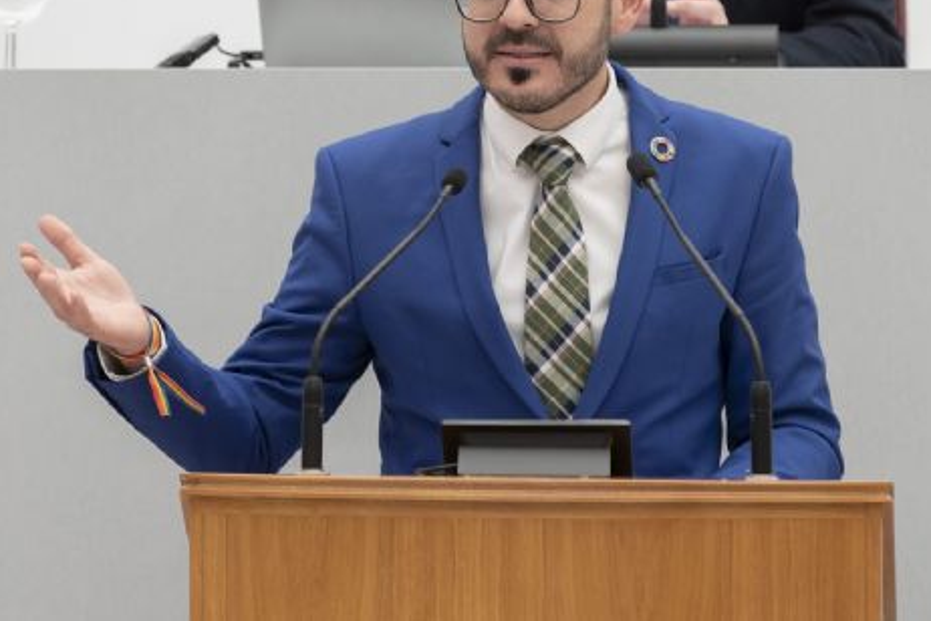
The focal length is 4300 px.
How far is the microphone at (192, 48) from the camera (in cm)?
634.0
